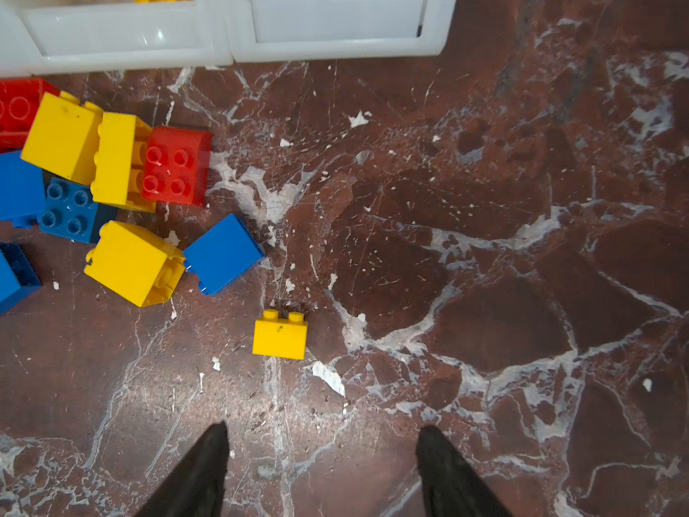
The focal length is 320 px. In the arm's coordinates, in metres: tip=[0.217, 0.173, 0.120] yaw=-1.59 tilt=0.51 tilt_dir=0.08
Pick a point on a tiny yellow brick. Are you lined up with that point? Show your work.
Tiny yellow brick: at (279, 334)
Going straight down, the gripper lands at: (325, 344)
Gap right in the picture ≈ -0.027 m
Gap up in the picture ≈ 0.009 m
Picture right, in the arm's axes = (cos(yaw), sin(yaw)) = (cos(-1.59), sin(-1.59)) = (-0.019, -1.000)
Picture up, in the arm's axes = (-sin(yaw), cos(yaw)) = (1.000, -0.019)
Move = gap right · picture right + gap up · picture up = -0.027 · (-0.019, -1.000) + 0.009 · (1.000, -0.019) = (0.010, 0.027) m
Goal = tip + move = (0.217, 0.173) + (0.010, 0.027) = (0.227, 0.200) m
Length of the move = √(0.010² + 0.027²) = 0.029 m
Lined up (within 0.02 m)? 0.029 ≥ 0.02, so no
